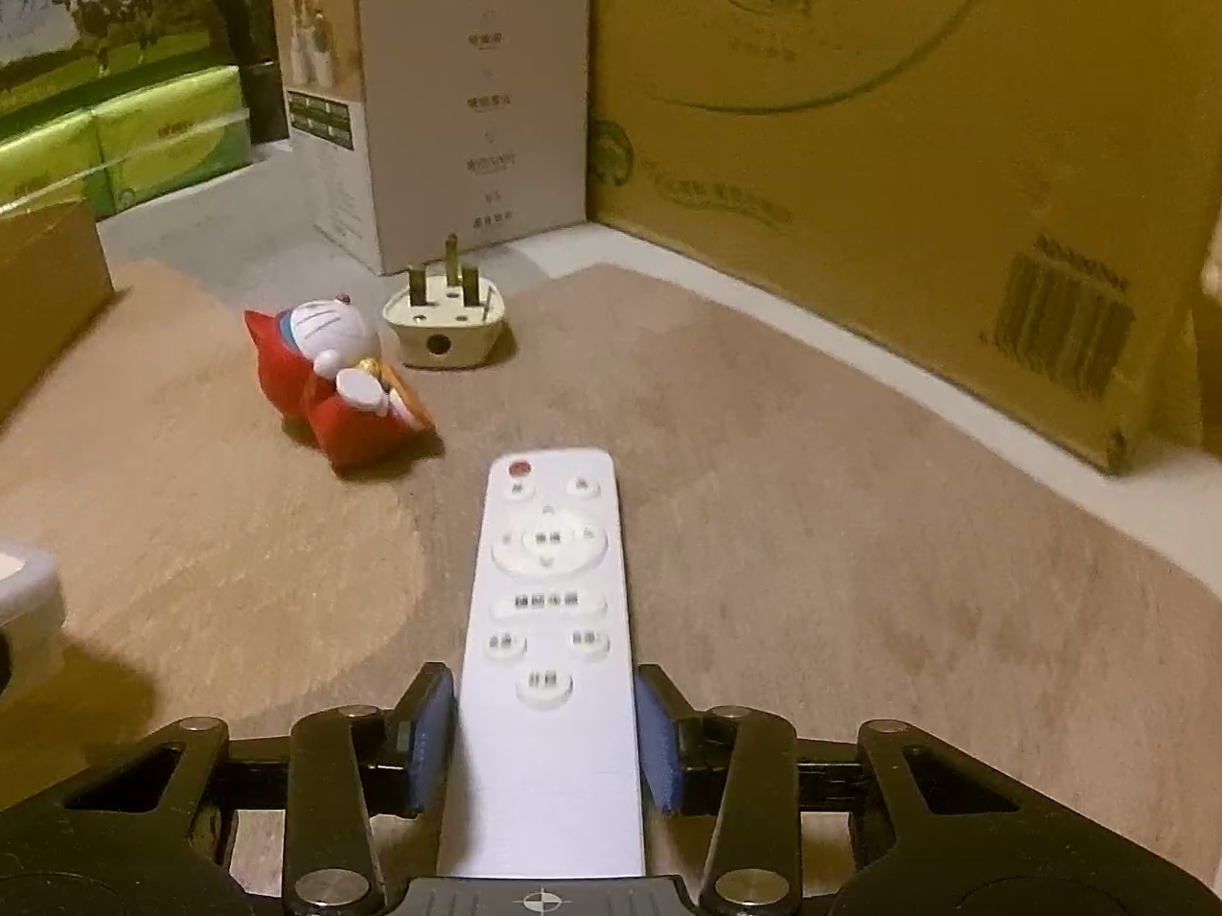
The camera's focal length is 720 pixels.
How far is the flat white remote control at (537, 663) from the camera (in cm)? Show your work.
Physical size ≈ 3.5 cm
Endpoints: (461, 665), (633, 661)
Apparent size = √((633 − 461)² + (665 − 661)²) = 172 px
Distance = focal length × physical size / apparent size = 720 × 3.5 / 172 = 14.7 cm
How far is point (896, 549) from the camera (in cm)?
20.4
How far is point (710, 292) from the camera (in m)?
0.329
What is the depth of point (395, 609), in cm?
19.2
